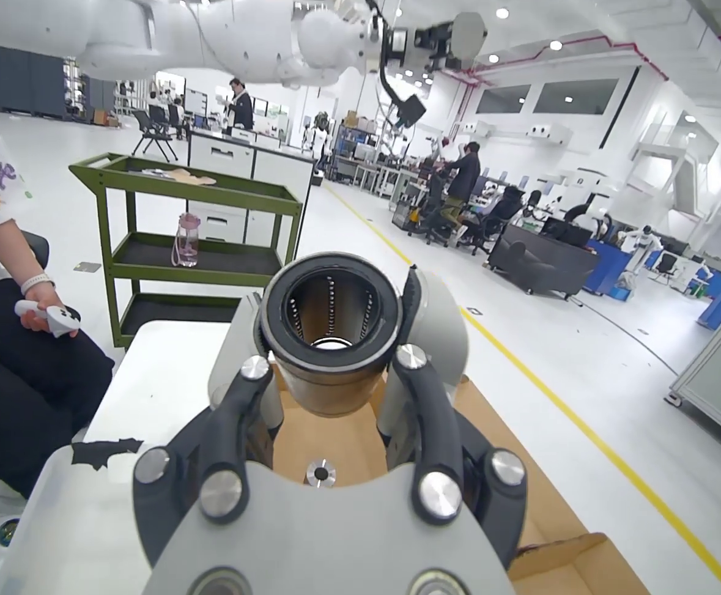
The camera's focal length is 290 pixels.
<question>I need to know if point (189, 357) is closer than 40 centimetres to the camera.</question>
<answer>no</answer>
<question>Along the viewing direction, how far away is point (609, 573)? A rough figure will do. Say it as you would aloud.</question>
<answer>thirty-four centimetres</answer>
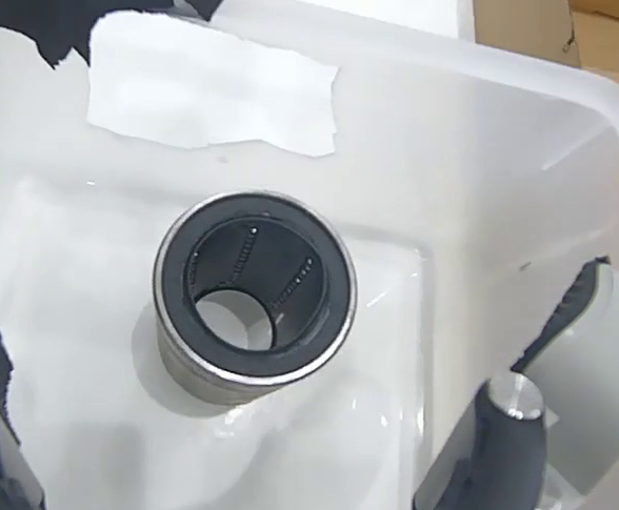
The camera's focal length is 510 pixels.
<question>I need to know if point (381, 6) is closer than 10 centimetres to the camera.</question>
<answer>no</answer>
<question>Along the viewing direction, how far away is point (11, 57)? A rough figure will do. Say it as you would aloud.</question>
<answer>thirteen centimetres</answer>
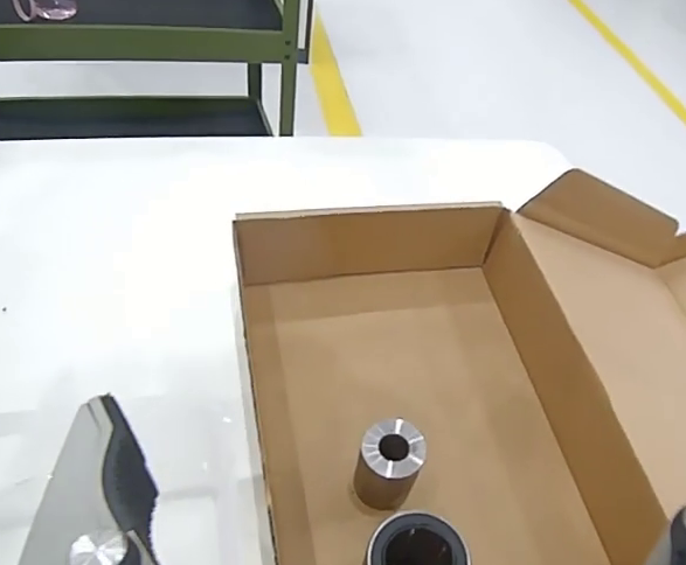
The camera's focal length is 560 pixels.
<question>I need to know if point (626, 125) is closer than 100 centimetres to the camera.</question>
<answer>no</answer>
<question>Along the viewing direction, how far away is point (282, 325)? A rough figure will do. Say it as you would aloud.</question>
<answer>forty-three centimetres</answer>
